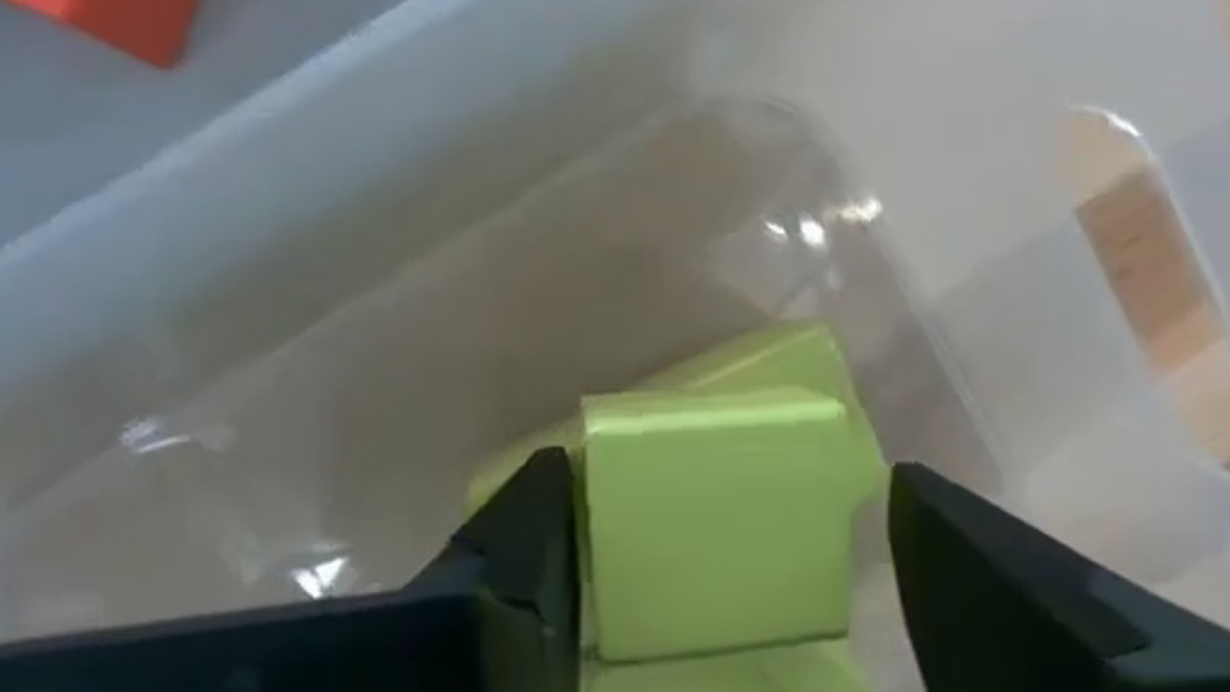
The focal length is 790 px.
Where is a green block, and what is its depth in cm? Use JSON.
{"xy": [724, 491], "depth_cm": 9.1}
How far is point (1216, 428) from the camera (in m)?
0.18
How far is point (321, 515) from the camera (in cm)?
14.1
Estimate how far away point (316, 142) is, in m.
0.13
